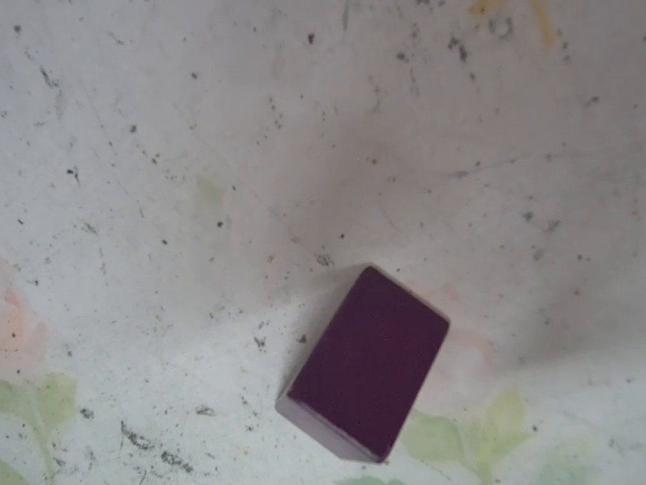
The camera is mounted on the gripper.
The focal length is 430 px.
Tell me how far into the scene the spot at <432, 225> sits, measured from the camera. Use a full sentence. Looking through the camera, the spot at <432, 225> is about 11.6 cm away.
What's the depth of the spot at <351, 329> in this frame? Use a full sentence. The spot at <351, 329> sits 11.2 cm from the camera.
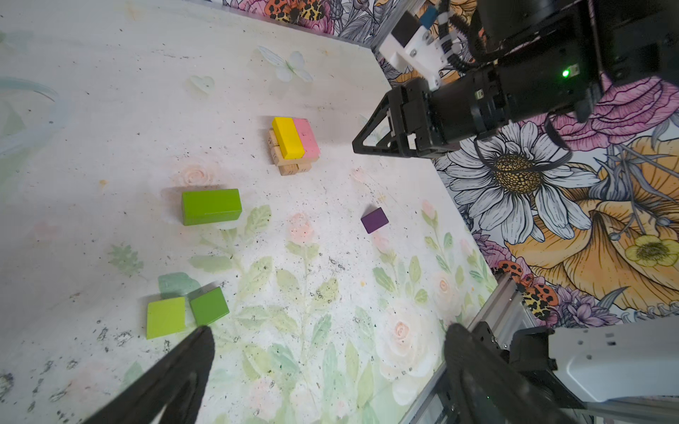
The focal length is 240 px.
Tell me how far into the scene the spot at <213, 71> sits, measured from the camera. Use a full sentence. Looking through the camera, the spot at <213, 71> is about 38.5 cm away.
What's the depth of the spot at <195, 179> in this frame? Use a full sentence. The spot at <195, 179> sits 30.6 cm from the camera.
